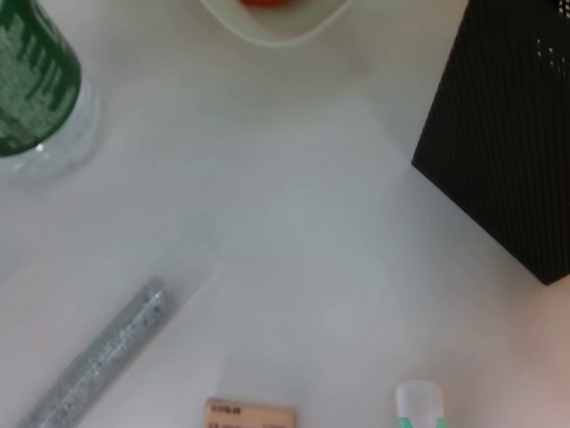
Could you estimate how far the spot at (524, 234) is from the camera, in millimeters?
The spot at (524, 234) lies at roughly 190 mm from the camera.
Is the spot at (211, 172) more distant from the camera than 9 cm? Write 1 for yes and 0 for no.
1
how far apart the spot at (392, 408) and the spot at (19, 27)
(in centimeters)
The straight-line distance between the spot at (392, 408) and the spot at (19, 27) is 17.5 cm.
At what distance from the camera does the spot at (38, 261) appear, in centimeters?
The camera sees the spot at (38, 261) at a depth of 21.7 cm.
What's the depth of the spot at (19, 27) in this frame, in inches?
From where the picture was taken, the spot at (19, 27) is about 6.6 in away.
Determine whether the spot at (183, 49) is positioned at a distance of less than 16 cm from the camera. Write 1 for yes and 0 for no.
0
